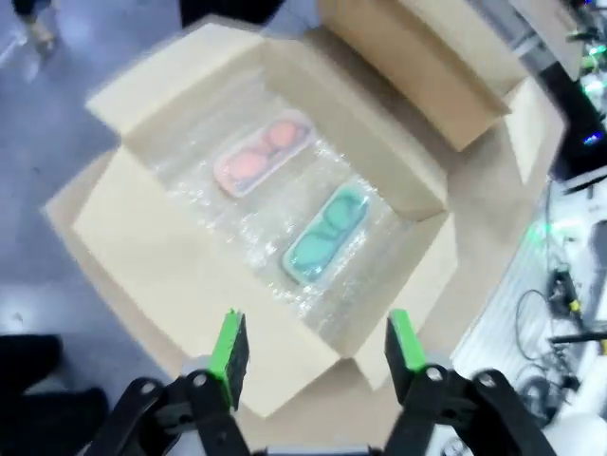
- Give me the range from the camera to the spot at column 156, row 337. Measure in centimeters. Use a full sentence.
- The scene depth at the spot at column 156, row 337 is 39.0cm.
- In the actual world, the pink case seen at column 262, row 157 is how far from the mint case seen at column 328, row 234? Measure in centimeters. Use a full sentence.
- The 3D distance between the pink case seen at column 262, row 157 and the mint case seen at column 328, row 234 comes to 14.7cm.
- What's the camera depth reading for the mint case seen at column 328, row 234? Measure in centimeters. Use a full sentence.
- The camera is separated from the mint case seen at column 328, row 234 by 47.4cm.
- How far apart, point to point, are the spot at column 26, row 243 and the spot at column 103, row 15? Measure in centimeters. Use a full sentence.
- The straight-line distance between the spot at column 26, row 243 and the spot at column 103, row 15 is 123.0cm.
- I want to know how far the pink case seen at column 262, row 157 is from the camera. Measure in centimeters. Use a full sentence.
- Relative to the camera, the pink case seen at column 262, row 157 sits at a depth of 48.9cm.
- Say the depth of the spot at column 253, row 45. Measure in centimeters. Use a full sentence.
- The spot at column 253, row 45 lies at roughly 43.9cm from the camera.
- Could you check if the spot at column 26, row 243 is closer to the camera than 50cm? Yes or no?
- No.
